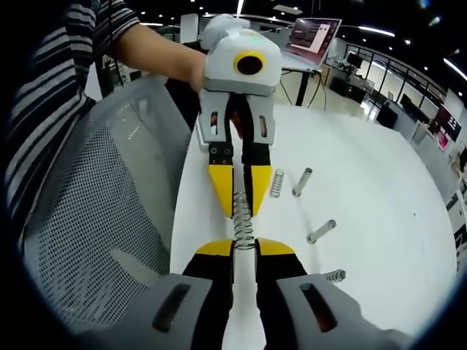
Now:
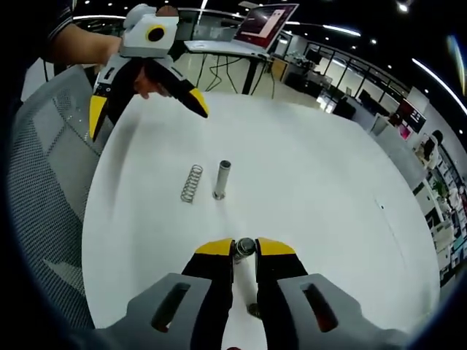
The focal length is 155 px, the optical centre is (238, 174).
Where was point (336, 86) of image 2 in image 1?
[378, 90]
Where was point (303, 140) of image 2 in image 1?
[353, 151]
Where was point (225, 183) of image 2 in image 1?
[304, 184]
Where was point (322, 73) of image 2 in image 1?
[364, 76]
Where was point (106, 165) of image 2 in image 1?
[195, 164]
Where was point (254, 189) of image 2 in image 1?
[319, 190]
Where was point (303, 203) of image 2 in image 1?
[353, 203]
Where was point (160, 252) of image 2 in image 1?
[254, 234]
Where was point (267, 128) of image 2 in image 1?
[325, 140]
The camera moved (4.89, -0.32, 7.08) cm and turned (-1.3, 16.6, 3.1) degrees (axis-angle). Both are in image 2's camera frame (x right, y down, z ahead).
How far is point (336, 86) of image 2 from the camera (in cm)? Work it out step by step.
Match in image 1: (378, 90)
Lens distortion: too large to triangulate
Estimated depth ≈ 359.2 cm
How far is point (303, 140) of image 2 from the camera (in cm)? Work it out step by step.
Match in image 1: (353, 151)
Lens distortion: too large to triangulate
Estimated depth ≈ 35.7 cm
